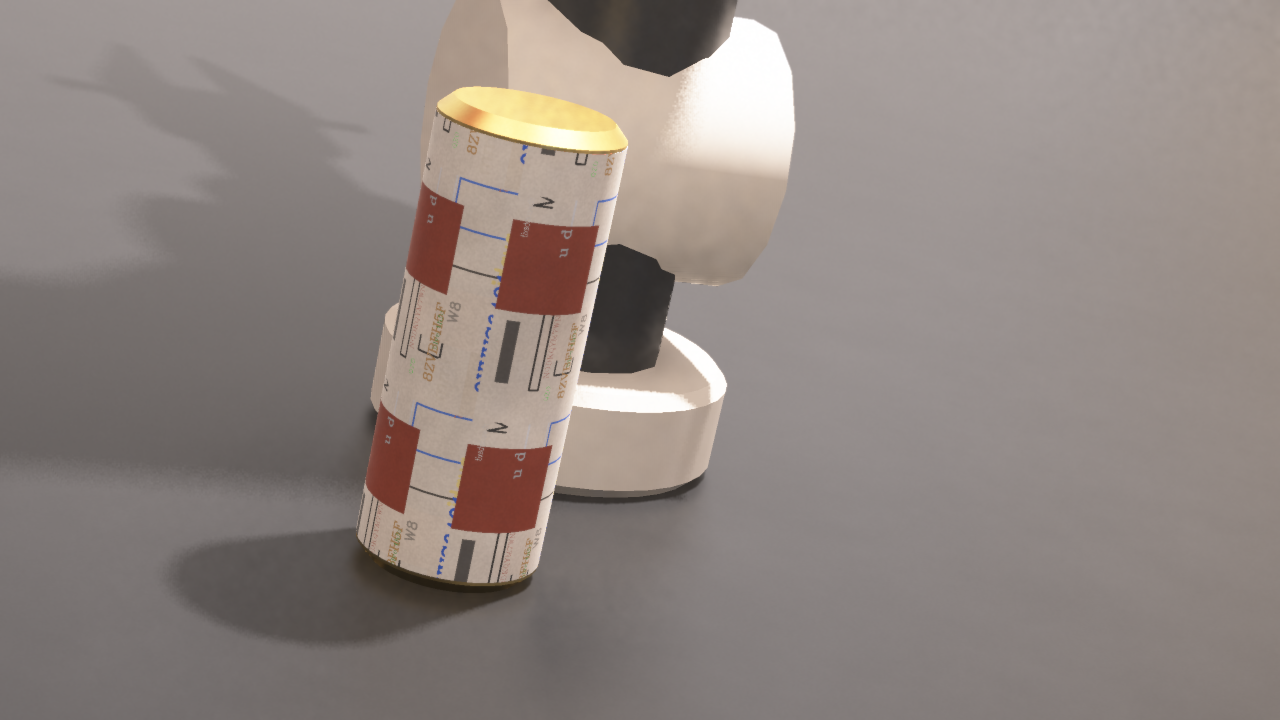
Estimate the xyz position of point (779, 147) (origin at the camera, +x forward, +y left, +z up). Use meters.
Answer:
(0.746, -0.044, 0.068)

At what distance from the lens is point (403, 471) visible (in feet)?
2.11

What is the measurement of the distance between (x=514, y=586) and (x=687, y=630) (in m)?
0.05

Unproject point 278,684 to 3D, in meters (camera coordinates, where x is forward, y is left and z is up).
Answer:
(0.575, 0.089, -0.080)

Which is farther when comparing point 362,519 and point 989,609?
point 989,609

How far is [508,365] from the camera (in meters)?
0.63

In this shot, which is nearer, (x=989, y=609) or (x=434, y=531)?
(x=434, y=531)

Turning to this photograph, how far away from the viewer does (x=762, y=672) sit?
64.6 centimetres

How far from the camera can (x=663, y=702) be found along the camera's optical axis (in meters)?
0.61

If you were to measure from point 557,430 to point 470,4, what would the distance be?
17.3 cm

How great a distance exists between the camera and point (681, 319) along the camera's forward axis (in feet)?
3.22

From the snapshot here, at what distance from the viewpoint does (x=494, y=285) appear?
62.4 cm

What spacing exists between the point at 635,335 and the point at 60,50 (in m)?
0.58

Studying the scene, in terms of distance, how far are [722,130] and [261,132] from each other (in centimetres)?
46.6

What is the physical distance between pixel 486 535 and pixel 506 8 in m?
0.17

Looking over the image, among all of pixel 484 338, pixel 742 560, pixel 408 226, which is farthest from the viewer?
pixel 408 226

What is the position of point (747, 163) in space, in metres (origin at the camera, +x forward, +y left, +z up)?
(0.743, -0.034, 0.062)

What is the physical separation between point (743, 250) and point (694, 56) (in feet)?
0.21

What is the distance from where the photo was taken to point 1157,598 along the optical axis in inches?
30.45

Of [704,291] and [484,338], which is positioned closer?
[484,338]

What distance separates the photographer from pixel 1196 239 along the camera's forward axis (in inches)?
55.46

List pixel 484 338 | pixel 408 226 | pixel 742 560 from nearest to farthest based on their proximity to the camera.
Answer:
pixel 484 338, pixel 742 560, pixel 408 226

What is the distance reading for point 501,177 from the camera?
24.26 inches
